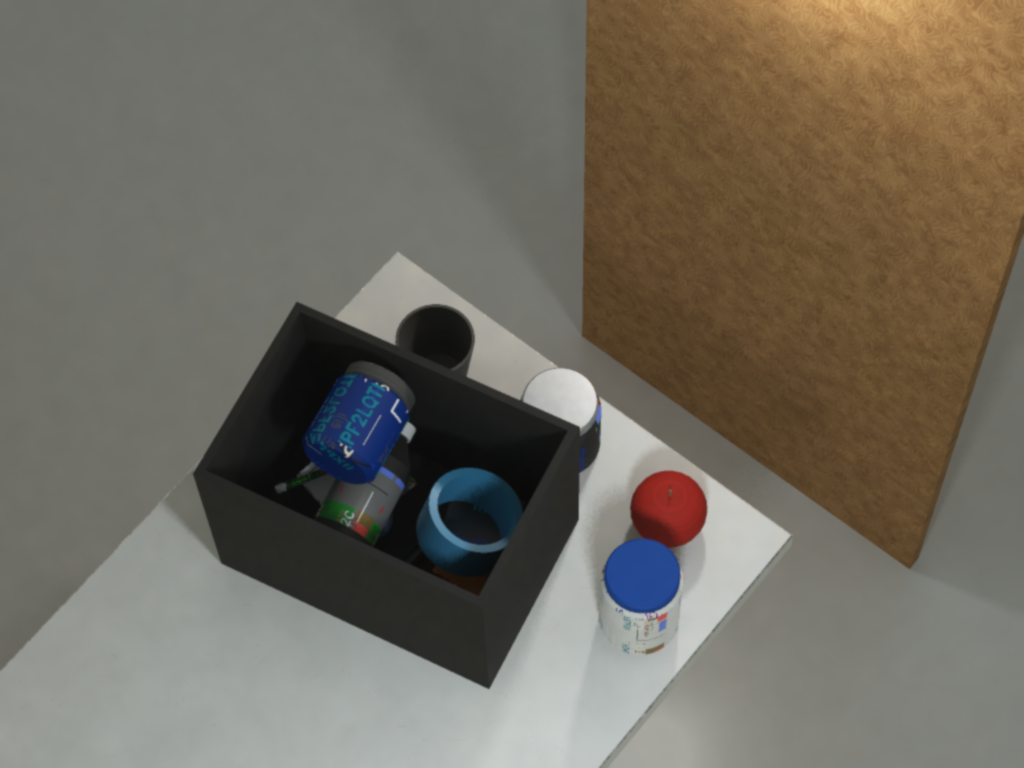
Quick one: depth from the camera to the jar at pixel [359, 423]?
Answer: 2.40 m
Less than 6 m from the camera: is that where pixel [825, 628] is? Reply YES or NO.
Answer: YES
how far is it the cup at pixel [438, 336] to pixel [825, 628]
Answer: 0.89 m
